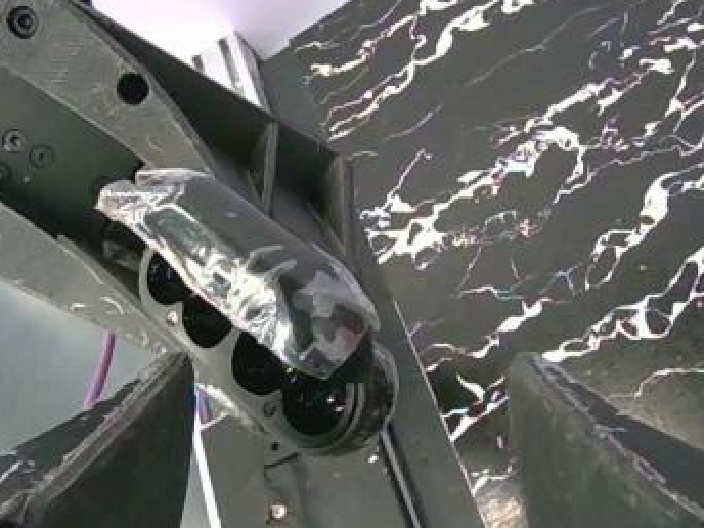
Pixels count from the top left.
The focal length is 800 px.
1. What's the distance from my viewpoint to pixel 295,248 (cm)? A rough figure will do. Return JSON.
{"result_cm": 14}
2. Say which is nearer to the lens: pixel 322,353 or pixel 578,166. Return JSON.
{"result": "pixel 322,353"}
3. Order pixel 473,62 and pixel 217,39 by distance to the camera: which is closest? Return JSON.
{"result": "pixel 473,62"}
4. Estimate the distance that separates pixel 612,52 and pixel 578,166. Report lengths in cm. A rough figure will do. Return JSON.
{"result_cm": 9}
